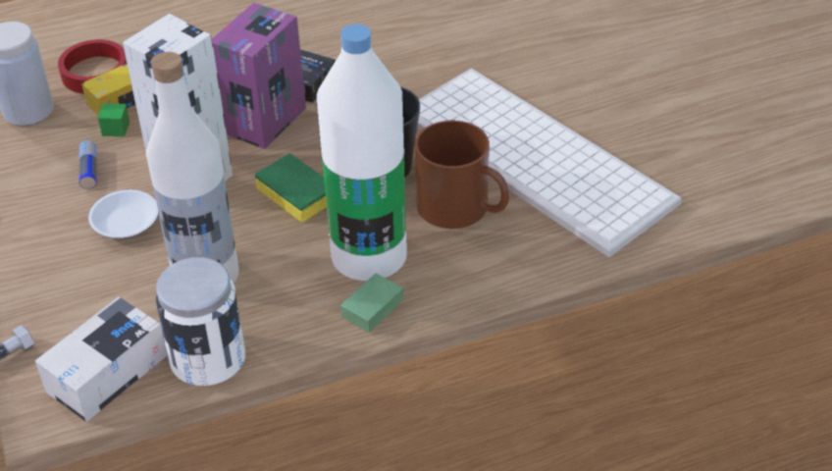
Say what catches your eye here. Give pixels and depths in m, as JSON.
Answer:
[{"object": "mug", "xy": [456, 185], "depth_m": 1.490}, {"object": "block", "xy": [114, 120], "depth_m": 1.652}]

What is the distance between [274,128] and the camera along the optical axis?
1649mm

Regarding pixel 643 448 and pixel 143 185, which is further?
pixel 643 448

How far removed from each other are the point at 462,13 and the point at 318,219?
463 mm

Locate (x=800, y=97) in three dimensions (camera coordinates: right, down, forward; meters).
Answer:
(0.505, -0.181, 1.705)

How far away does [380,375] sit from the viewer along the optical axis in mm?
2456

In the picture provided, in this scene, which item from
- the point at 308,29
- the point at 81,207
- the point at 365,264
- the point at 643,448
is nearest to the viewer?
the point at 365,264

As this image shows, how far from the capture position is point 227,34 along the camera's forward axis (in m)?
1.579

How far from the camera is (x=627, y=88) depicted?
172.4 cm

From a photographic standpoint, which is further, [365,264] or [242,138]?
[242,138]

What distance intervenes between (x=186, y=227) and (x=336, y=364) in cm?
21.7

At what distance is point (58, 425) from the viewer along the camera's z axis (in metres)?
1.338

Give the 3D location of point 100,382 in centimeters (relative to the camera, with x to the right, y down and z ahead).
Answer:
(-32.3, 15.0, 132.9)

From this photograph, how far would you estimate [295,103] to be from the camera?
167.6 centimetres

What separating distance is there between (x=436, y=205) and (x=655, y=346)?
1099mm

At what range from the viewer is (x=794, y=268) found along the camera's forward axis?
263.9 cm

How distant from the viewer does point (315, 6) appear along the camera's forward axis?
1.875 metres

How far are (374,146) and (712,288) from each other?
1425 mm
